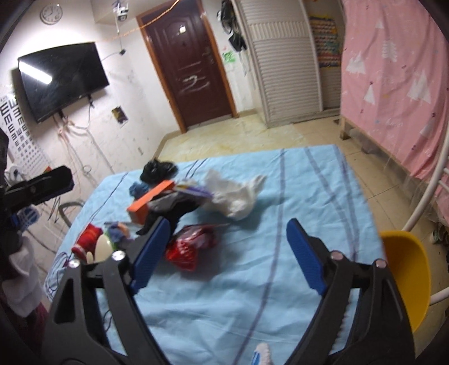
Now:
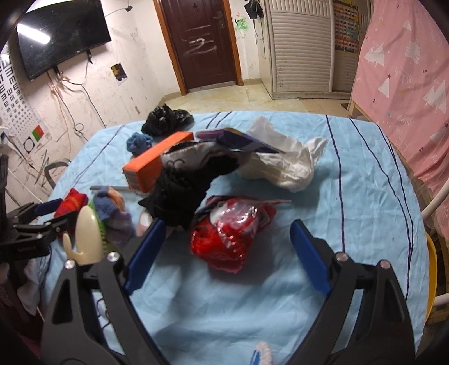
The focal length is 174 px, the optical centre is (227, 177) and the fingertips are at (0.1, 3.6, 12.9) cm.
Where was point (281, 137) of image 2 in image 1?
[226, 182]
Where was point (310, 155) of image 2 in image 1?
[250, 191]
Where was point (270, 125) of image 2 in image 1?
[217, 175]
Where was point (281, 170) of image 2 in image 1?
[227, 206]
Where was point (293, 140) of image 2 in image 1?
[235, 182]
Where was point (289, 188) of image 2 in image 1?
[233, 218]
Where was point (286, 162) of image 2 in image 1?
[230, 199]
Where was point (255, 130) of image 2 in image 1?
[208, 180]
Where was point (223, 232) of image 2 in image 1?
[181, 245]
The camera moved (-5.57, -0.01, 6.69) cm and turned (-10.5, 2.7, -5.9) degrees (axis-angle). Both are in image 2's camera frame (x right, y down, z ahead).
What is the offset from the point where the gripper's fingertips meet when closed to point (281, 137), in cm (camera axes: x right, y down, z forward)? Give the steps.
Match in image 1: (226, 182)
Lens distortion: small
With the camera's turn undone = (226, 182) rotated by (10.5, -2.7, 5.9) degrees = (219, 149)
Shift in x = 219 − 281 = -62 px
Pixels from centre = 219 − 227 = -8 px
Depth = (focal length × move right − pixels from centre × move ahead) / shift = (174 × (-5.57) − (-8) × 6.69) / (-62) = (-969.18 − (-53.52)) / (-62) = -915.66 / (-62) = 14.8 cm
Right of the camera ≈ 4.9 cm
Down from the camera ≈ -3.6 cm
From the fingertips = (right, down, depth) − fingertips = (4.9, -3.6, 14.8) − (0.1, 3.6, 12.9) = (4.8, -7.2, 1.9) cm
Would closing now pinch that exact spot? no
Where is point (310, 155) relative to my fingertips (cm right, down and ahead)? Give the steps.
Match in image 1: (250, 191)
Lens distortion: too large to triangulate
Depth by eye ≈ 14.1 cm
Right of the camera ≈ 7.4 cm
Down from the camera ≈ -1.9 cm
From the fingertips = (right, down, depth) − fingertips = (7.4, -1.9, 14.1) − (0.1, 3.6, 12.9) = (7.3, -5.5, 1.2) cm
Would closing now pinch that exact spot? no
